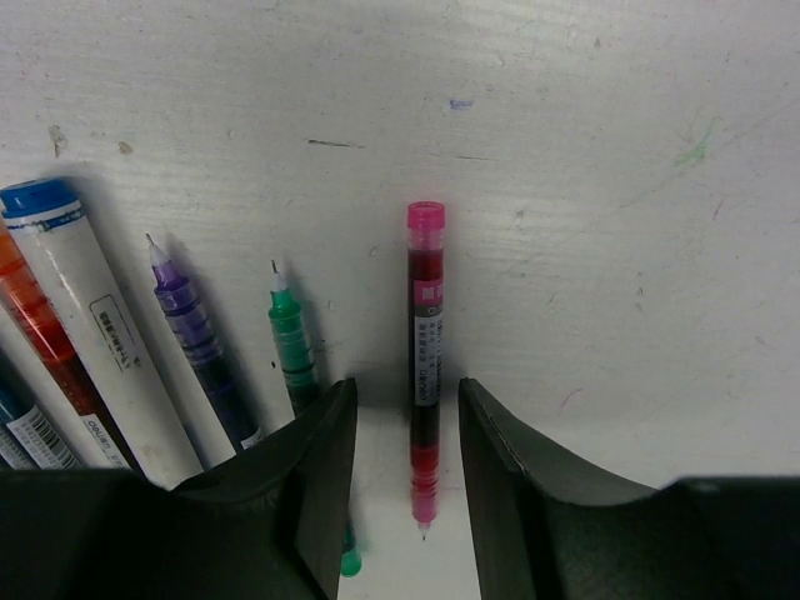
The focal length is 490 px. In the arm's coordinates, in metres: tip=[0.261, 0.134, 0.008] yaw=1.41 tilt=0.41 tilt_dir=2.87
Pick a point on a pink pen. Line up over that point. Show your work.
Pink pen: pixel (425, 326)
Where the gripper would land: (405, 366)
Error right in the image: about 0.005 m
Error up in the image: about 0.019 m
Image right, in the arm's axes = (cos(yaw), sin(yaw)) = (cos(1.41), sin(1.41)) = (0.160, 0.987)
Image up, in the arm's axes = (-sin(yaw), cos(yaw)) = (-0.987, 0.160)
Move = error right * image right + error up * image up = 0.005 * (0.160, 0.987) + 0.019 * (-0.987, 0.160) = (-0.018, 0.008) m
Target = tip + move = (0.261, 0.134) + (-0.018, 0.008) = (0.243, 0.142) m
Distance to move = sqrt((-0.018)^2 + 0.008^2) = 0.01970 m
Lined up before the move (within 0.02 m)? 0.01970 < 0.02, so yes
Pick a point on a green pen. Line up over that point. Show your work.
Green pen: pixel (290, 339)
Where the gripper would land: (405, 366)
Error right in the image: about -0.032 m
Error up in the image: about 0.016 m
Image right, in the arm's axes = (cos(yaw), sin(yaw)) = (cos(1.41), sin(1.41)) = (0.160, 0.987)
Image up, in the arm's axes = (-sin(yaw), cos(yaw)) = (-0.987, 0.160)
Move = error right * image right + error up * image up = -0.032 * (0.160, 0.987) + 0.016 * (-0.987, 0.160) = (-0.021, -0.029) m
Target = tip + move = (0.261, 0.134) + (-0.021, -0.029) = (0.240, 0.105) m
Distance to move = sqrt((-0.021)^2 + (-0.029)^2) = 0.036 m
Lined up before the move (within 0.02 m)? 0.036 >= 0.02, so no
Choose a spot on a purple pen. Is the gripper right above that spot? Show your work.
Purple pen: pixel (194, 338)
Where the gripper would land: (405, 366)
Error right in the image: about -0.057 m
Error up in the image: about 0.017 m
Image right, in the arm's axes = (cos(yaw), sin(yaw)) = (cos(1.41), sin(1.41)) = (0.160, 0.987)
Image up, in the arm's axes = (-sin(yaw), cos(yaw)) = (-0.987, 0.160)
Move = error right * image right + error up * image up = -0.057 * (0.160, 0.987) + 0.017 * (-0.987, 0.160) = (-0.026, -0.054) m
Target = tip + move = (0.261, 0.134) + (-0.026, -0.054) = (0.235, 0.080) m
Distance to move = sqrt((-0.026)^2 + (-0.054)^2) = 0.060 m
Lined up (within 0.02 m)? 0.060 >= 0.02, so no
